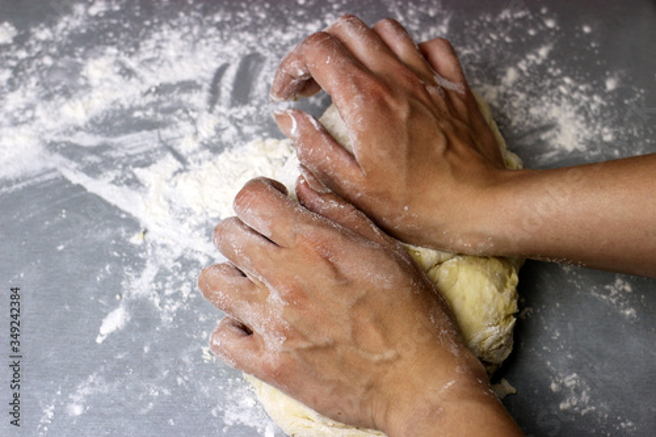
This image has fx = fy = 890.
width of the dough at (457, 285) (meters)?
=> Around 0.135 meters.
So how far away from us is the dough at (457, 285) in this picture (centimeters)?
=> Around 41.8 centimeters.
